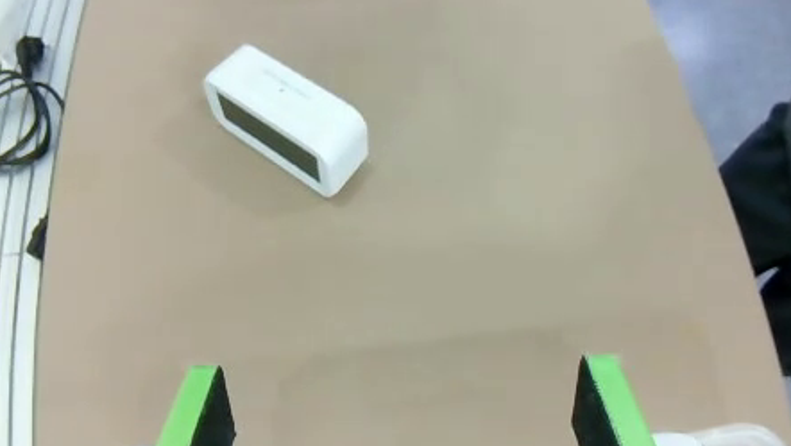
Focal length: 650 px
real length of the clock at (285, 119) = 5.5 in
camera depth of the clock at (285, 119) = 19.0 in
